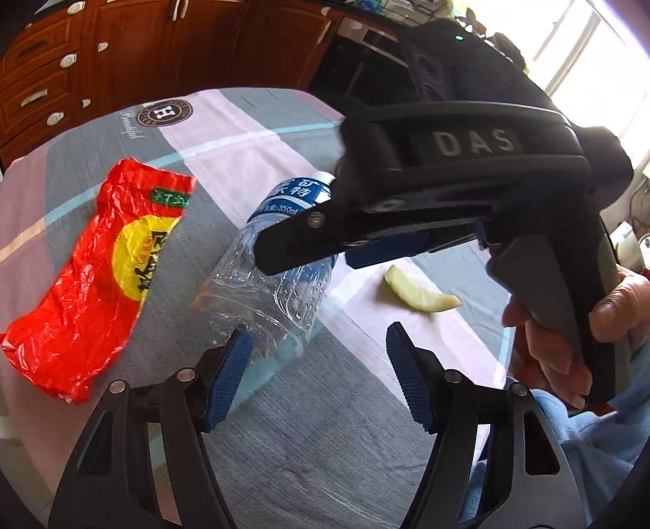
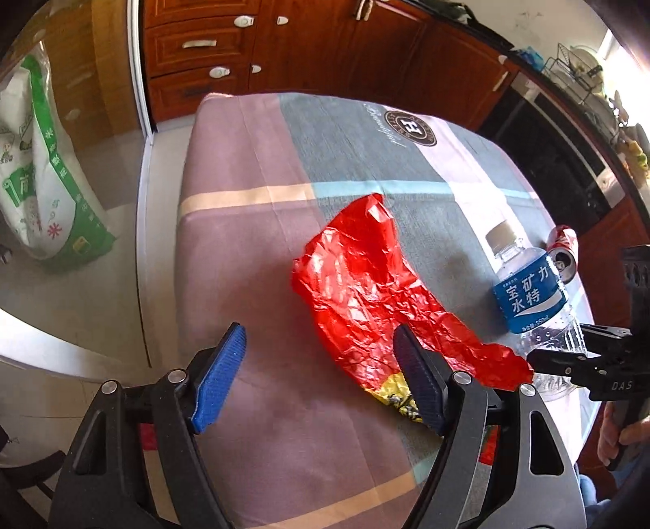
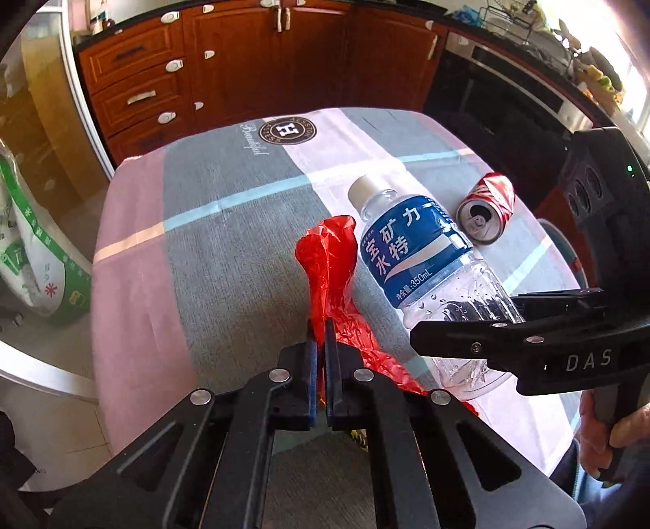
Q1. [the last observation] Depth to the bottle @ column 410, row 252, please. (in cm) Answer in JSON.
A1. {"result_cm": 12.8}

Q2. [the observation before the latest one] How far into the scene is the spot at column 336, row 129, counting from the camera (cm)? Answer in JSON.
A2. {"result_cm": 23.5}

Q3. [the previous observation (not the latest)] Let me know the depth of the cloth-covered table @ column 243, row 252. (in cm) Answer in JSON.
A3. {"result_cm": 14.6}

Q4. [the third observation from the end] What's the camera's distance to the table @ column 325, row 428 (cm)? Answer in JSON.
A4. {"result_cm": 13.7}

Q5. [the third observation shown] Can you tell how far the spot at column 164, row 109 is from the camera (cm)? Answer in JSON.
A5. {"result_cm": 73.4}

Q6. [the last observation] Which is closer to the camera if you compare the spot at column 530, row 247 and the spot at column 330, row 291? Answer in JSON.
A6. {"result": "spot at column 330, row 291"}

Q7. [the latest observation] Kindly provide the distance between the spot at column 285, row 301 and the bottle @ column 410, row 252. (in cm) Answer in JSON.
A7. {"result_cm": 9.9}

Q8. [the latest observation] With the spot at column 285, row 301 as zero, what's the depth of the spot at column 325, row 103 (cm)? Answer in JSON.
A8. {"result_cm": 97.4}

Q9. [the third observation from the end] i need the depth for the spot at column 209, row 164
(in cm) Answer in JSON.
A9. {"result_cm": 22.2}

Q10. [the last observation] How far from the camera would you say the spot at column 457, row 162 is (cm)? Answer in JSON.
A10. {"result_cm": 32.6}

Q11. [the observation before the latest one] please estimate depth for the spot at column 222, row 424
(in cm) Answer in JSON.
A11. {"result_cm": 10.0}

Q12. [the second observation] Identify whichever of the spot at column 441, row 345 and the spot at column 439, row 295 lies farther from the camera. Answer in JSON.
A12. {"result": "spot at column 439, row 295"}

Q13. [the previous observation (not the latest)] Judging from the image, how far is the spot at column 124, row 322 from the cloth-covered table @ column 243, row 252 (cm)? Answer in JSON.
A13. {"result_cm": 65.3}

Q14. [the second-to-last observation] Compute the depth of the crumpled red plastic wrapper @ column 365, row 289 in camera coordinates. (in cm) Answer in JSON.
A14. {"result_cm": 13.1}

